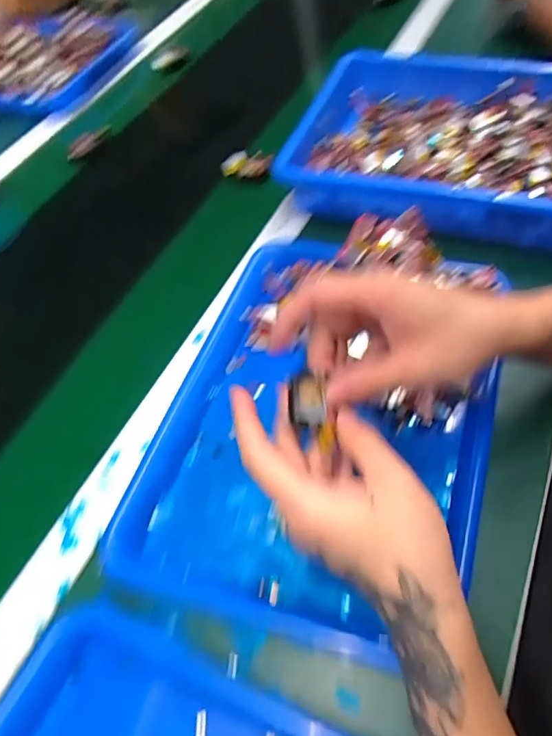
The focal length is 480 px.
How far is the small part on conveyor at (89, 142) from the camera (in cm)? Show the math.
Endpoints: (66, 159), (110, 126)
Actual size ~ 7.3 cm
Size in the image = sqrt((110 - 66)**2 + (159 - 126)**2) = 55 px
Depth = focal length * actual size / size in the image = 480 * 7.3 / 55 = 63.7 cm
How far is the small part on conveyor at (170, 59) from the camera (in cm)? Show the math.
Endpoints: (153, 71), (188, 49)
Actual size ~ 6.4 cm
Size in the image = sqrt((188 - 153)**2 + (71 - 49)**2) = 41 px
Depth = focal length * actual size / size in the image = 480 * 6.4 / 41 = 74.9 cm
